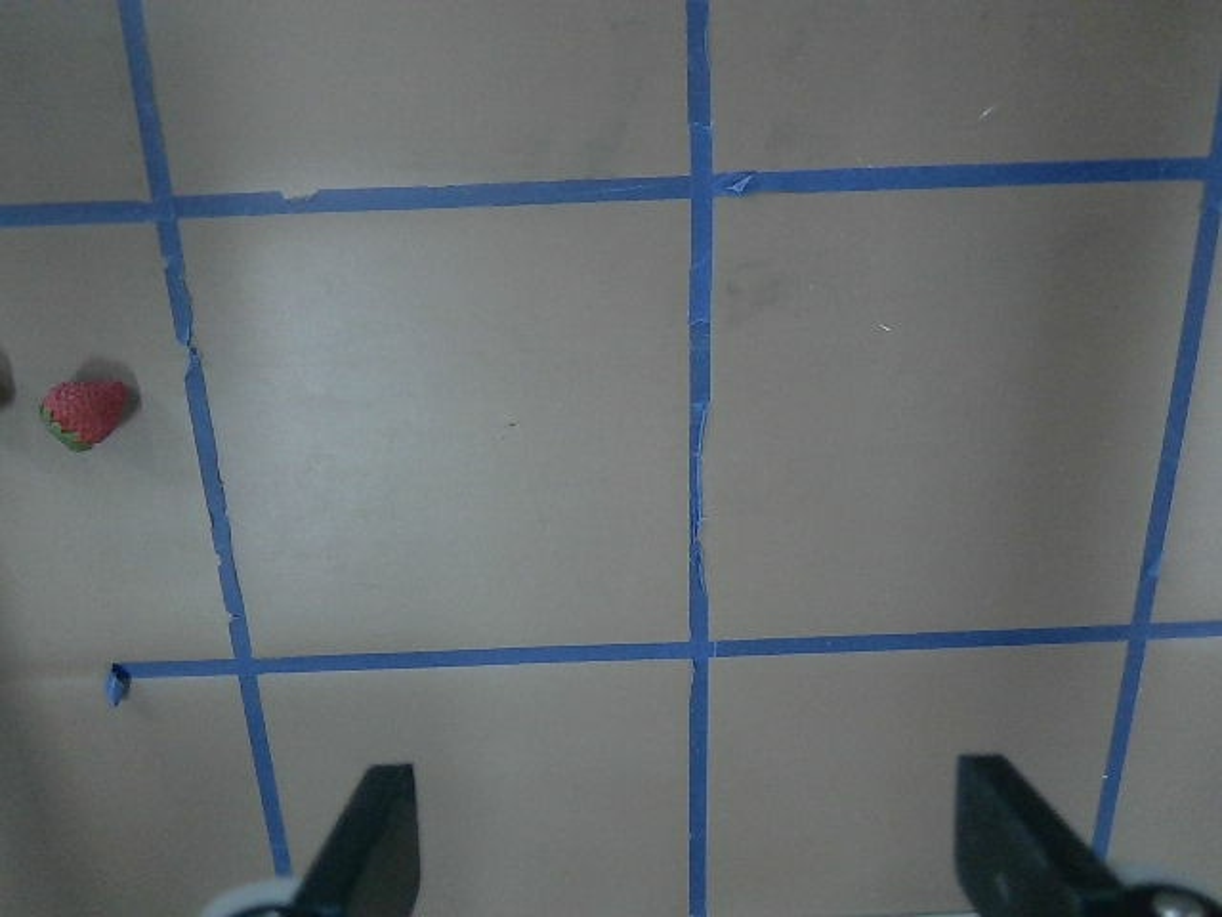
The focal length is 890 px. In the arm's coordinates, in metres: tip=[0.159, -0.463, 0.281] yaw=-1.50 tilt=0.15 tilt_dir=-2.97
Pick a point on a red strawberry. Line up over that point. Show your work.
Red strawberry: at (83, 411)
Where the gripper would land: (634, 433)
Offset right in the image ≈ -0.249 m
Offset up in the image ≈ 0.023 m
Image right, in the arm's axes = (cos(yaw), sin(yaw)) = (cos(-1.50), sin(-1.50)) = (0.071, -0.997)
Image up, in the arm's axes = (-sin(yaw), cos(yaw)) = (0.997, 0.071)
Move = offset right * image right + offset up * image up = -0.249 * (0.071, -0.997) + 0.023 * (0.997, 0.071) = (0.005, 0.250) m
Target = tip + move = (0.159, -0.463) + (0.005, 0.250) = (0.164, -0.213) m
Distance to move = sqrt(0.005^2 + 0.250^2) = 0.250 m
Lined up before moving (within 0.02 m)? 0.250 >= 0.02, so no
